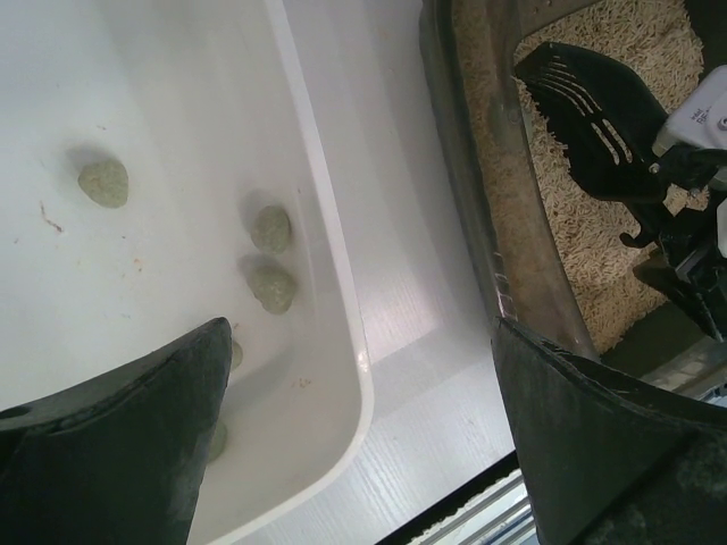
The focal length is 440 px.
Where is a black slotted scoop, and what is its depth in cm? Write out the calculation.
Pixel: (584, 108)
Endpoints: (564, 44), (650, 202)
Apparent size = sqrt((650 - 564)**2 + (202 - 44)**2) = 180 px
Real size ~ 9.9 cm
Distance from the camera = focal length * real size / apparent size = 440 * 9.9 / 180 = 24.2 cm
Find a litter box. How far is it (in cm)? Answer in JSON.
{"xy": [518, 269], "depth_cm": 27.1}
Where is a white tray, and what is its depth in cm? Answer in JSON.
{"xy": [185, 90], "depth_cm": 25.1}
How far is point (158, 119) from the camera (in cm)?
25.0
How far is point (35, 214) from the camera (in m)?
0.241
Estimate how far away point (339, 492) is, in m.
0.357
